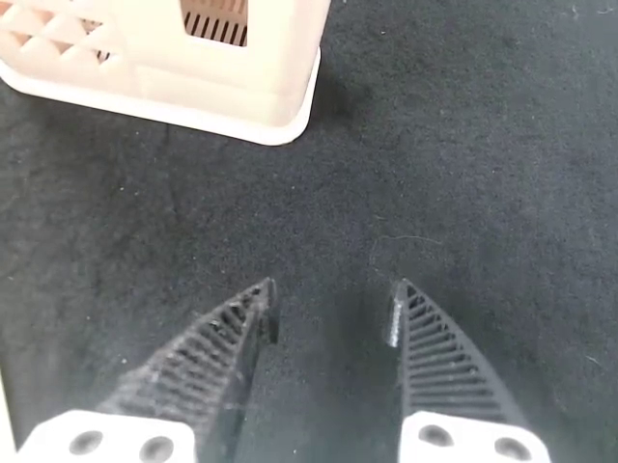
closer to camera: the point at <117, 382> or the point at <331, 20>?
The point at <117, 382>, I think.
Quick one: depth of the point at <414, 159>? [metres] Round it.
Roughly 0.21 metres from the viewpoint.
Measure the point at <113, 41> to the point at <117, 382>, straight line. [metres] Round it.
That's roughly 0.12 metres.
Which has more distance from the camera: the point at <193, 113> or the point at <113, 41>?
That would be the point at <193, 113>.
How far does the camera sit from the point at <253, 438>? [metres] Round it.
0.16 metres, roughly.
